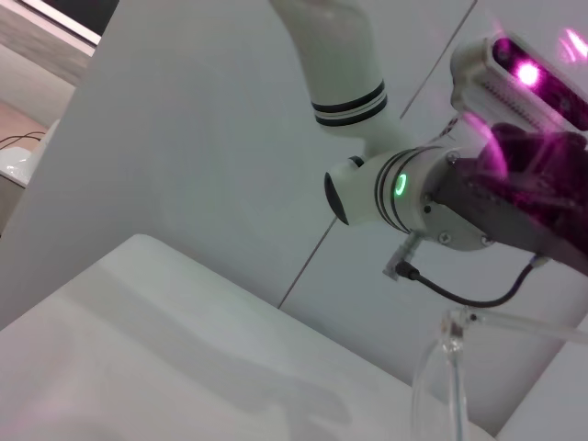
Question: What's the z-distance of pixel [336, 284] from the camera?
Answer: 76.2 centimeters

Question: What's the z-distance of pixel [56, 50] from the camera?
Answer: 495.9 centimeters

Question: What's the z-distance of pixel [29, 127] from the camera?
Answer: 312.7 centimeters

